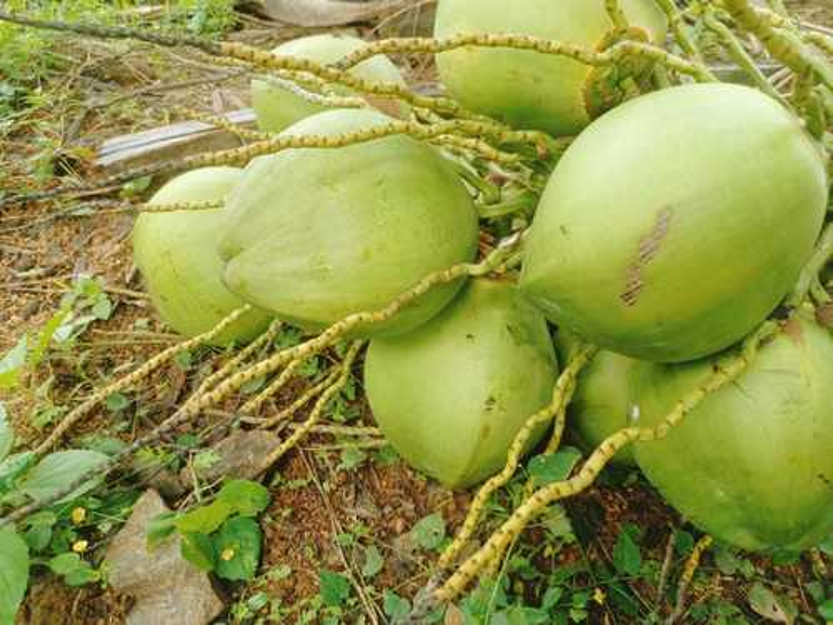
Estimate the green leaf at column 62, row 474's real width, not how big it looks in the image. 4.5 centimeters.
Estimate the green coconut at column 677, row 224's real width, not how big it looks in the image. 18.1 centimeters.
Could you tell me how long the rock at column 235, row 457 is in the real world? 10.5 centimeters.
